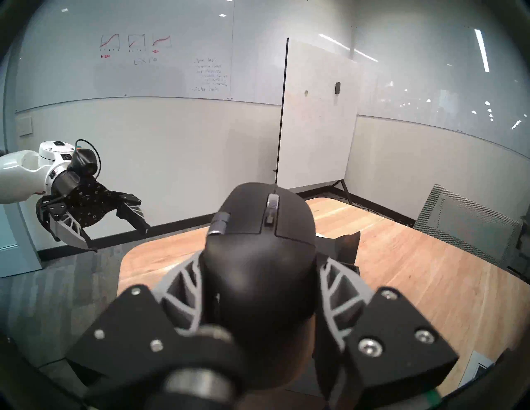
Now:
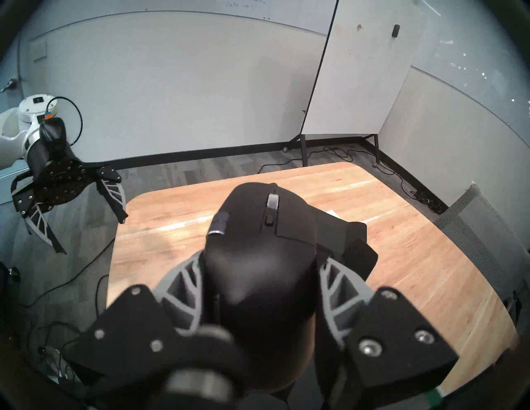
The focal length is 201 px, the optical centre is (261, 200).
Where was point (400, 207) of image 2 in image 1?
[377, 221]
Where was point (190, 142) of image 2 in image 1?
[175, 213]
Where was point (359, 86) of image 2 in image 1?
[316, 142]
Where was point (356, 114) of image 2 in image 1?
[319, 165]
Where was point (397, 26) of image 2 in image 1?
[338, 84]
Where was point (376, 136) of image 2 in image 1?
[343, 181]
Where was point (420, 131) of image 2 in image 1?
[380, 167]
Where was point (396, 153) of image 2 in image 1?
[364, 191]
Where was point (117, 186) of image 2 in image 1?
[138, 207]
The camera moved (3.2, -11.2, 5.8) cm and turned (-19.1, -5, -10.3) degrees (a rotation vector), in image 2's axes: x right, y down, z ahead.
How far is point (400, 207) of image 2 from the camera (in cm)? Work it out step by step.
Same point in image 1: (377, 221)
Lens distortion: too large to triangulate
Depth ≈ 71.4 cm
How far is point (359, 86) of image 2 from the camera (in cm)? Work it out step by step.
Same point in image 1: (316, 142)
Lens distortion: too large to triangulate
Depth ≈ 181.2 cm
